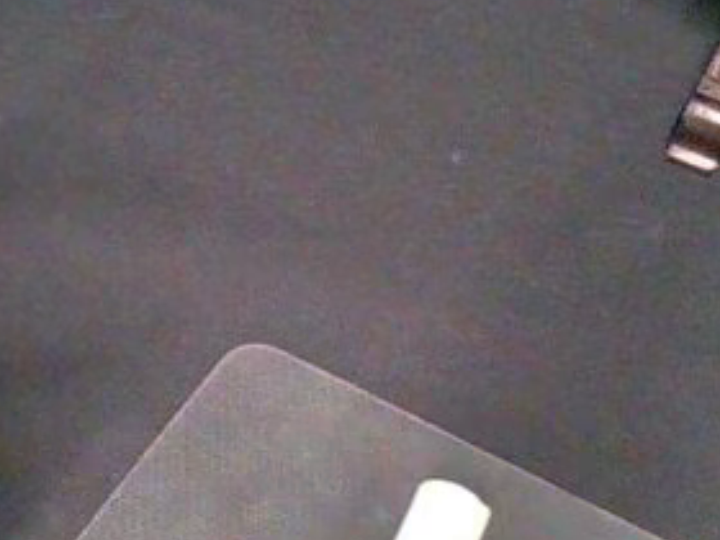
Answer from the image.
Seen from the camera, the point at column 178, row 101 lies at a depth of 28.8 cm.
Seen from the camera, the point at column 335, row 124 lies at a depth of 28.5 cm.
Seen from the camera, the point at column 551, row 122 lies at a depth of 29.2 cm.
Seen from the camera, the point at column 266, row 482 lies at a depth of 20.6 cm.
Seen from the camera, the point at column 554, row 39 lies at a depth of 31.8 cm.
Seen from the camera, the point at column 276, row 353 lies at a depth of 22.9 cm.
